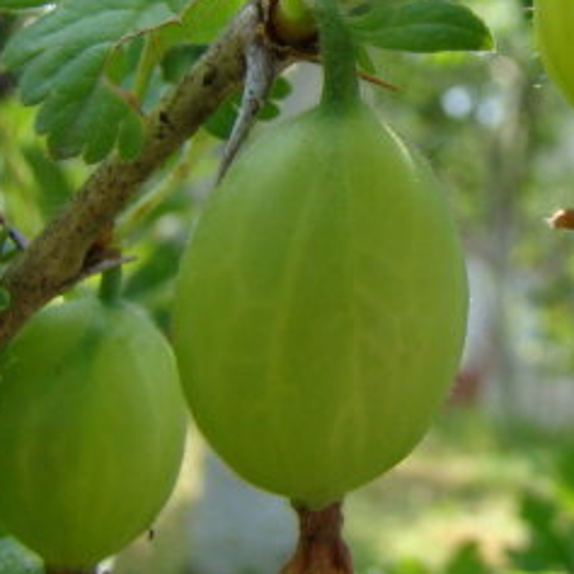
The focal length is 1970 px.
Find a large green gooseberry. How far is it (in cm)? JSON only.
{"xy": [318, 303], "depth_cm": 10.9}
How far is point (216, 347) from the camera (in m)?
0.11
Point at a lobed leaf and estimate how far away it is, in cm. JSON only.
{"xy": [83, 32], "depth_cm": 13.0}
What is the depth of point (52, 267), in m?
0.13
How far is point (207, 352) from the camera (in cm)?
11.0
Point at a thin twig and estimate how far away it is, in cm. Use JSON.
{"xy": [122, 180], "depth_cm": 12.8}
